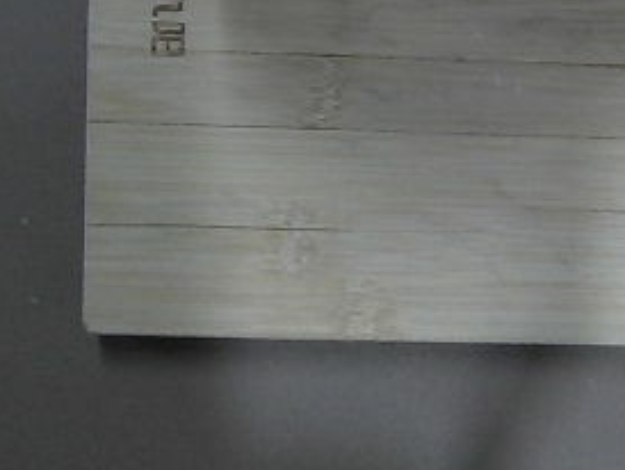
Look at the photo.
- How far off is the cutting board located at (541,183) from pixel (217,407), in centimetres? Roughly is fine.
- My estimate is 13 centimeters.
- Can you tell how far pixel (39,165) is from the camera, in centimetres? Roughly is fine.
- Looks like 35 centimeters.
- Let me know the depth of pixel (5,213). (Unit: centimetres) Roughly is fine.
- Approximately 35 centimeters.
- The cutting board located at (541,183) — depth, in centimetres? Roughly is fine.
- 31 centimeters from the camera.
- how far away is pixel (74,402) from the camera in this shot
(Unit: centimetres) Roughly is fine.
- 35 centimeters, roughly.
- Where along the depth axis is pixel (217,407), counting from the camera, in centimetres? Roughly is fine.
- It's roughly 35 centimeters from the lens.
